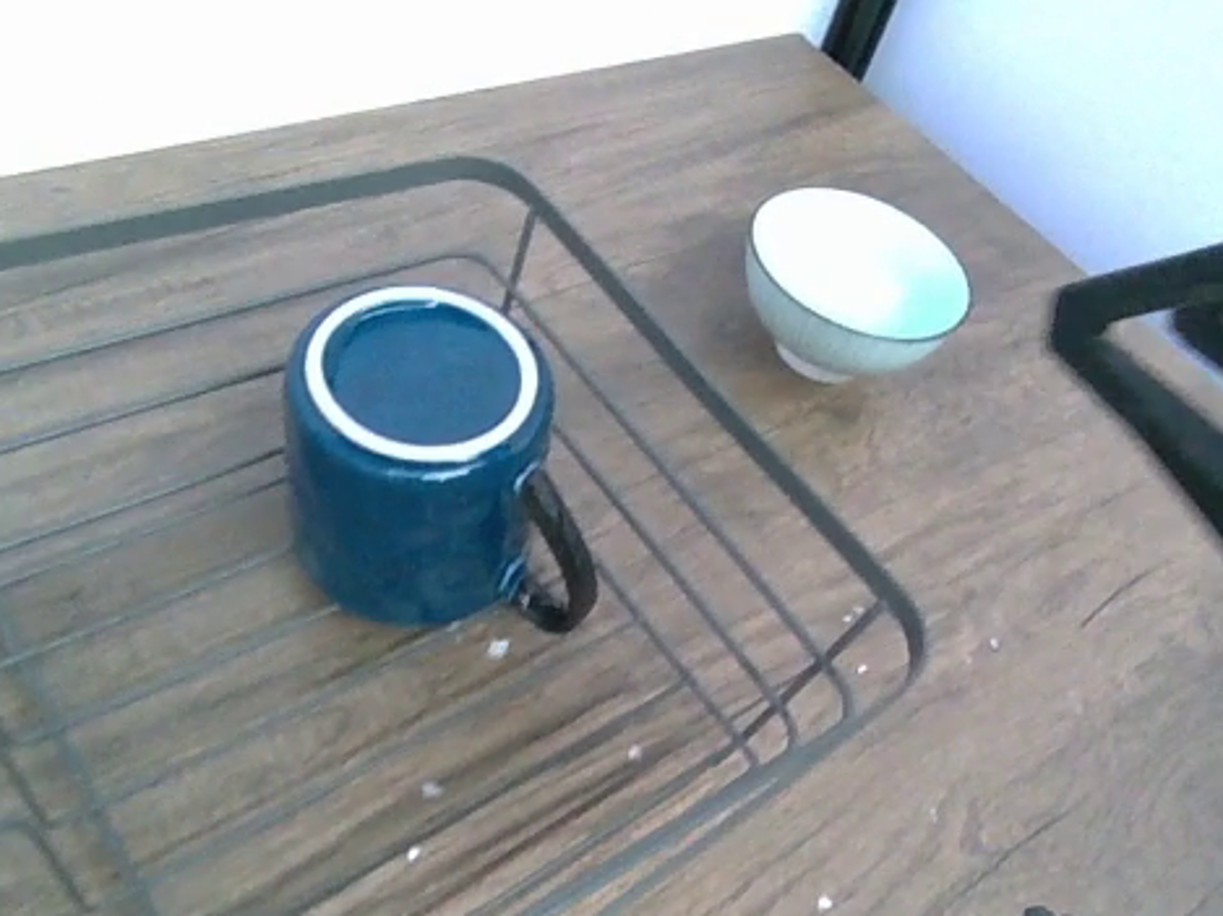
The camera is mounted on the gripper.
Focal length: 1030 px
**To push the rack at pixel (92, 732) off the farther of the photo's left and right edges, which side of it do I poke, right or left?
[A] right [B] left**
[B] left

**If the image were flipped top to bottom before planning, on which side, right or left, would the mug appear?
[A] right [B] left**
[B] left

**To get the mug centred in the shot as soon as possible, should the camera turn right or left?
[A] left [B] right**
[A] left

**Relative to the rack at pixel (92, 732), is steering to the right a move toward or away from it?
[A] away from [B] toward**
[A] away from

